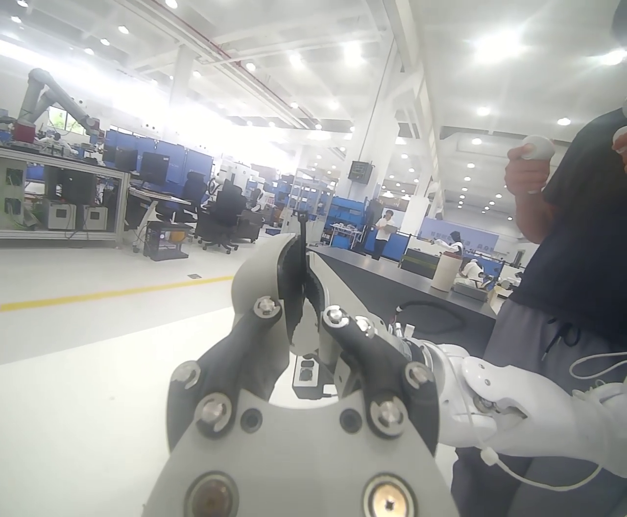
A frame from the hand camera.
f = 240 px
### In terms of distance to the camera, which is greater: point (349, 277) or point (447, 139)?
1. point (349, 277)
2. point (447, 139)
2. point (447, 139)

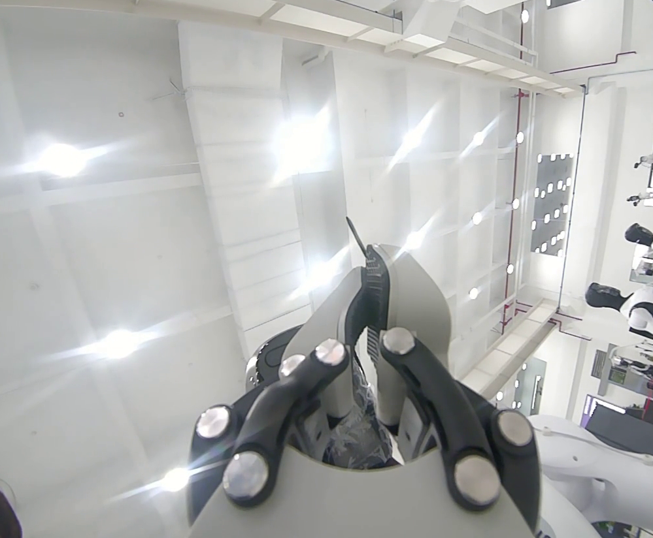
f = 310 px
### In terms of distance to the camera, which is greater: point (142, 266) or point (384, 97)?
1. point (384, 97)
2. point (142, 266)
1. point (384, 97)

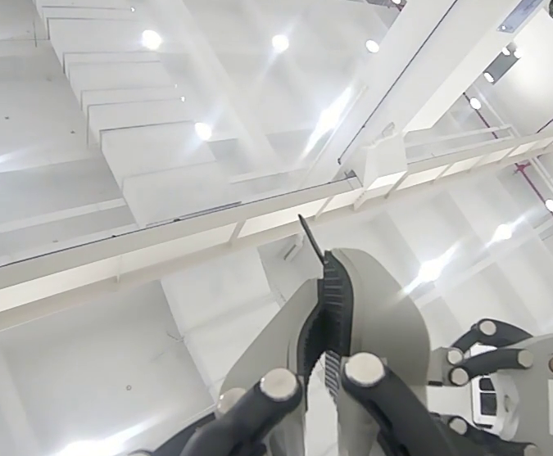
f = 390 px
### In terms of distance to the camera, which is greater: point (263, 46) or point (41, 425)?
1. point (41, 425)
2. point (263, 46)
2. point (263, 46)

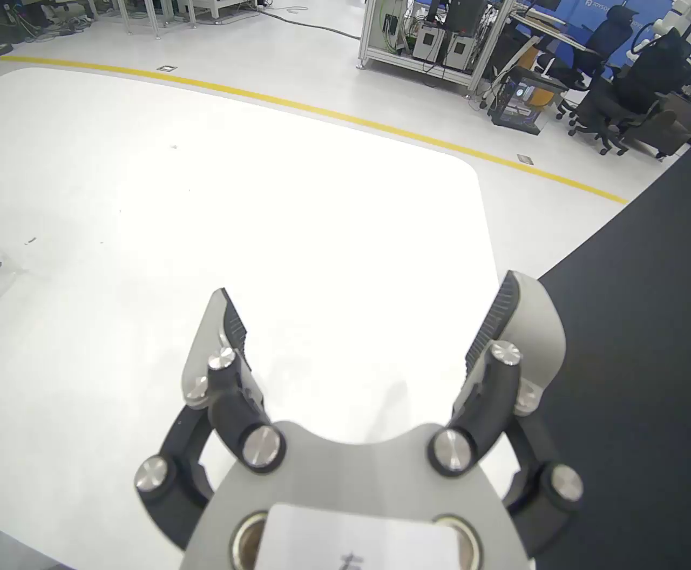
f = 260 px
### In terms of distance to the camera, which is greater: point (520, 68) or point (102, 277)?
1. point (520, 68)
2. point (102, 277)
1. point (520, 68)

